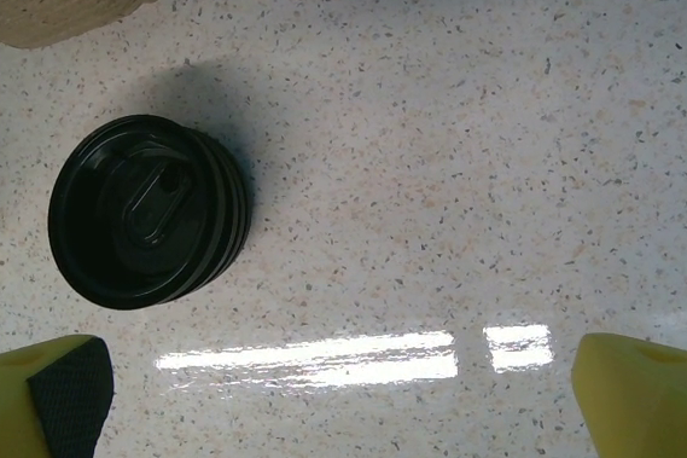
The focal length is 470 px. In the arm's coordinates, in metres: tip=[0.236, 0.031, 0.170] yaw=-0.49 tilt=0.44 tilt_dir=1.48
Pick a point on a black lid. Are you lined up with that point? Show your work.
Black lid: at (149, 216)
Going straight down, the gripper lands at: (391, 231)
Gap right in the picture ≈ -0.115 m
Gap up in the picture ≈ 0.011 m
Picture right, in the arm's axes = (cos(yaw), sin(yaw)) = (cos(-0.49), sin(-0.49)) = (0.882, -0.471)
Picture up, in the arm's axes = (-sin(yaw), cos(yaw)) = (0.471, 0.882)
Move = gap right * picture right + gap up * picture up = -0.115 * (0.882, -0.471) + 0.011 * (0.471, 0.882) = (-0.096, 0.064) m
Goal = tip + move = (0.236, 0.031) + (-0.096, 0.064) = (0.140, 0.095) m
Length of the move = sqrt((-0.096)^2 + 0.064^2) = 0.115 m
Lined up (within 0.02 m)? 0.115 >= 0.02, so no
